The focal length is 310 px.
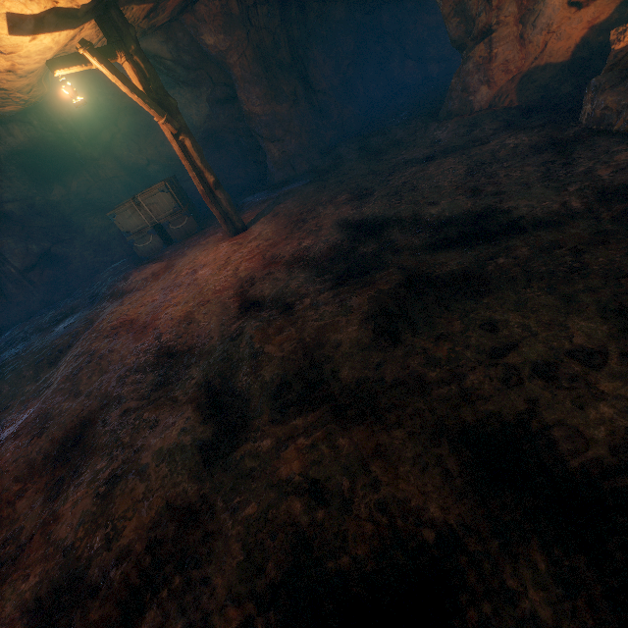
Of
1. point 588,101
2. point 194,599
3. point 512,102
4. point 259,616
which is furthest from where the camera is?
point 512,102

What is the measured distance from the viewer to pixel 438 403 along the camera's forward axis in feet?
7.72

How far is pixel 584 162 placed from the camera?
408 centimetres

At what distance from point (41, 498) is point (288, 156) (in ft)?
33.8

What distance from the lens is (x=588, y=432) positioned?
1828mm

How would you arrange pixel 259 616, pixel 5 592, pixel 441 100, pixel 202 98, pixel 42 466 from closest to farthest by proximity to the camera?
1. pixel 259 616
2. pixel 5 592
3. pixel 42 466
4. pixel 441 100
5. pixel 202 98

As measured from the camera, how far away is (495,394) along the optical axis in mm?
2221

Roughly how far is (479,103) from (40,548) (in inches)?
408

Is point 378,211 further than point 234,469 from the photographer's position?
Yes

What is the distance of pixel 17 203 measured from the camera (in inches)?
446

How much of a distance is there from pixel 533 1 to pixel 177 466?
9.92 meters

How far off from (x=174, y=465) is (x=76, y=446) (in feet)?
6.18

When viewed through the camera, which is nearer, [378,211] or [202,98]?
[378,211]

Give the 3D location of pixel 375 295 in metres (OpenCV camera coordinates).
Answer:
(0.71, -0.21, 3.66)

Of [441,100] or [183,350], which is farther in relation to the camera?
[441,100]

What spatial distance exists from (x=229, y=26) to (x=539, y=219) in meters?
9.63

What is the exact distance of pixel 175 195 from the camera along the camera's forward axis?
9.91 meters

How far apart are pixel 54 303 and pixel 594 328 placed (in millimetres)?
14411

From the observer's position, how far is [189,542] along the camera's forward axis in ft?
7.64

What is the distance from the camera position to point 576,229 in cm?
321

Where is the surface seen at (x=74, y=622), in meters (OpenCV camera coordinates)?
(-1.70, 2.19, 2.23)

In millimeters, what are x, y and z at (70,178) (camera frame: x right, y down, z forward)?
(-9343, -5207, 12031)

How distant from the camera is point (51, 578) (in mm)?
2572
